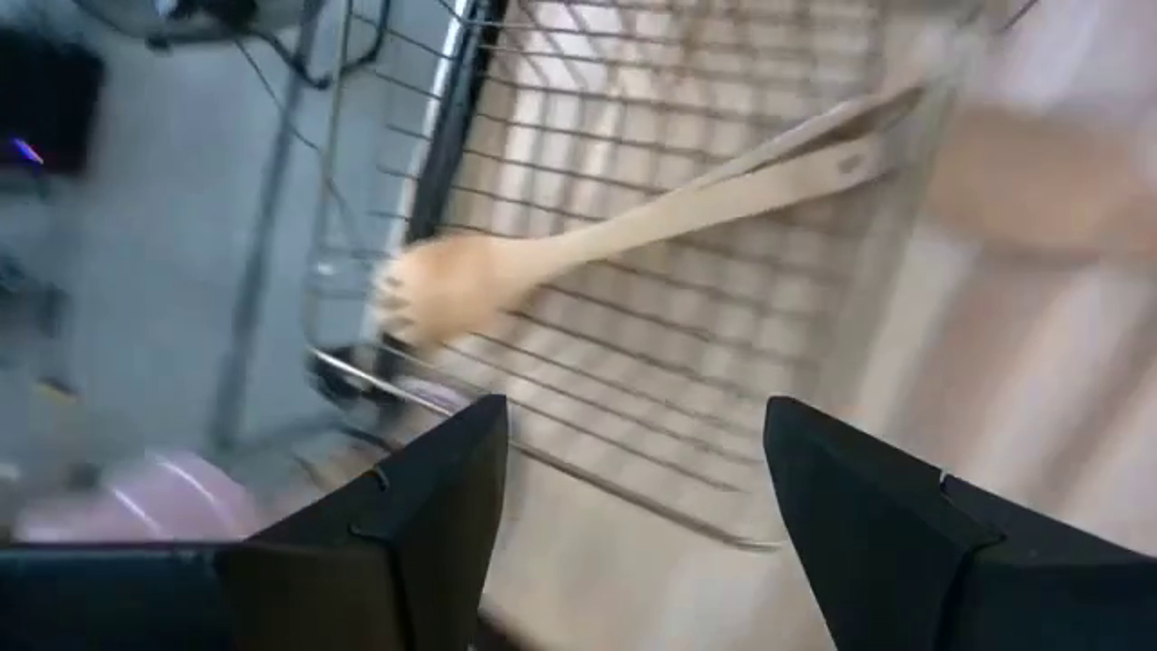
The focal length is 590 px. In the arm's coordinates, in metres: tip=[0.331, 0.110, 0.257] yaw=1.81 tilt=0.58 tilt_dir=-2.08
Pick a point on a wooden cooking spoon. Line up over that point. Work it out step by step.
Wooden cooking spoon: pixel (460, 277)
Going straight down, the gripper lands at: (793, 376)
Error right in the image ≈ -0.174 m
Error up in the image ≈ 0.059 m
Image right, in the arm's axes = (cos(yaw), sin(yaw)) = (cos(1.81), sin(1.81)) = (-0.237, 0.972)
Image up, in the arm's axes = (-sin(yaw), cos(yaw)) = (-0.972, -0.237)
Move = error right × image right + error up × image up = -0.174 × (-0.237, 0.972) + 0.059 × (-0.972, -0.237) = (-0.016, -0.183) m
Target = tip + move = (0.331, 0.110) + (-0.016, -0.183) = (0.315, -0.073) m
Distance to move = √((-0.016)² + (-0.183)²) = 0.184 m
Lined up to begin with (within 0.02 m)? 0.184 ≥ 0.02, so no
